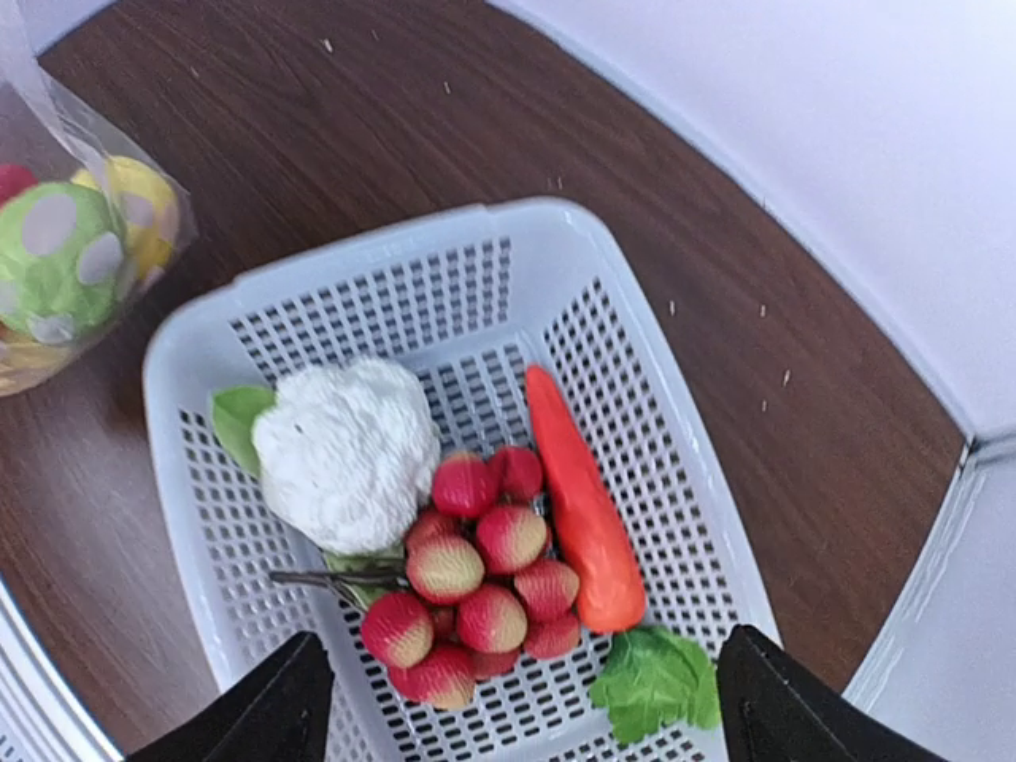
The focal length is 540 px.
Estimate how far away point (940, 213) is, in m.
0.338
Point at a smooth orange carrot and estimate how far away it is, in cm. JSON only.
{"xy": [580, 500], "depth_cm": 31.3}
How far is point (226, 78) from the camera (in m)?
0.416
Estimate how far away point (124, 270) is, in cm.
21.8
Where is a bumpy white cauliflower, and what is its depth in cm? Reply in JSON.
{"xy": [346, 453], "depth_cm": 26.0}
